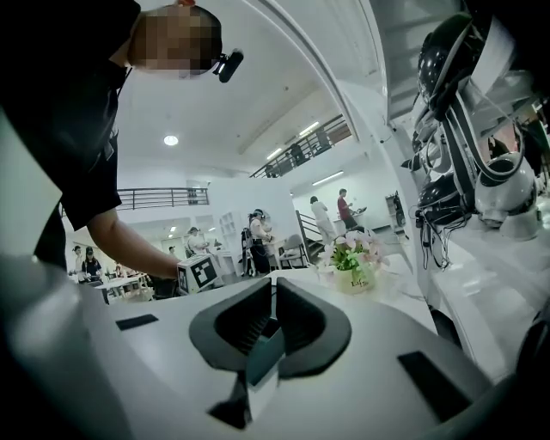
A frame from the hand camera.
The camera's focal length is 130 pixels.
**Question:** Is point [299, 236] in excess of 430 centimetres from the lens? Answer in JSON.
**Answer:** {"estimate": false}

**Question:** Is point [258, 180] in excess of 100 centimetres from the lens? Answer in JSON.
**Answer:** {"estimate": true}

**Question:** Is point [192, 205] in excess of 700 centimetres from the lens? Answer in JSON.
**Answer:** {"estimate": false}

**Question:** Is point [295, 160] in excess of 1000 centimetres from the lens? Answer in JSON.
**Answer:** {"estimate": false}

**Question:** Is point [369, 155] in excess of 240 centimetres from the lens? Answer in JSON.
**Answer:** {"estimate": true}

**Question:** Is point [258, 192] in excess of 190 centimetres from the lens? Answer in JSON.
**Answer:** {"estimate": true}

